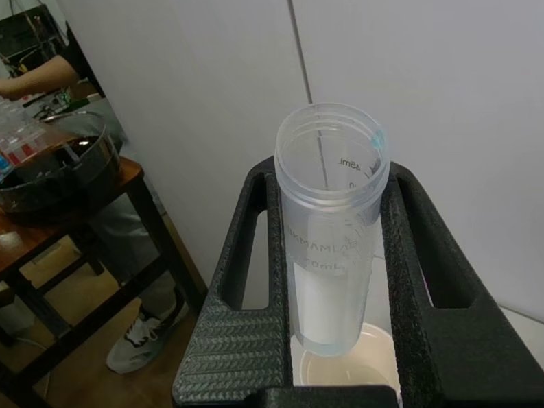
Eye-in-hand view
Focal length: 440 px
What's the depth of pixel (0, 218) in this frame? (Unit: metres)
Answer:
0.816m
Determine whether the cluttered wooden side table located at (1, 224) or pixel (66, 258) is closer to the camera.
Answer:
The cluttered wooden side table located at (1, 224)
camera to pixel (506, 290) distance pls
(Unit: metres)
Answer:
0.420m
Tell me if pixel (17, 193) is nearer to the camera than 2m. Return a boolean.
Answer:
True
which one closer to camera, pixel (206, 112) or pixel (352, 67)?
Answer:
Pixel (352, 67)
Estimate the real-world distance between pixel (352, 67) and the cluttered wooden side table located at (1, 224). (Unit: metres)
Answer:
0.711m
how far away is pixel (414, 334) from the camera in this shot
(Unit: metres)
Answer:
0.078m
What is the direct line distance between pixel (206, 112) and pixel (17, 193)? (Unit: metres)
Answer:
0.353m
